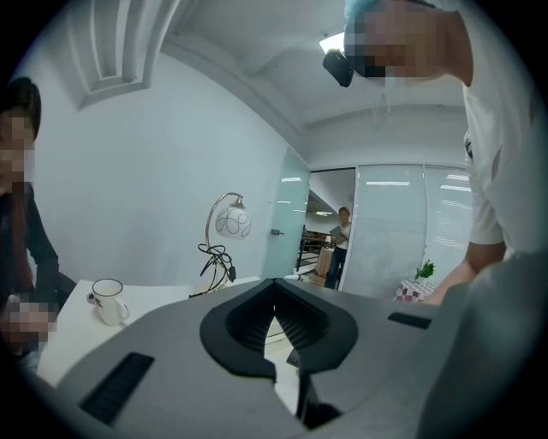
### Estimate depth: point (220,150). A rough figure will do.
roughly 1.18 m

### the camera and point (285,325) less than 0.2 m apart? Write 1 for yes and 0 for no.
1

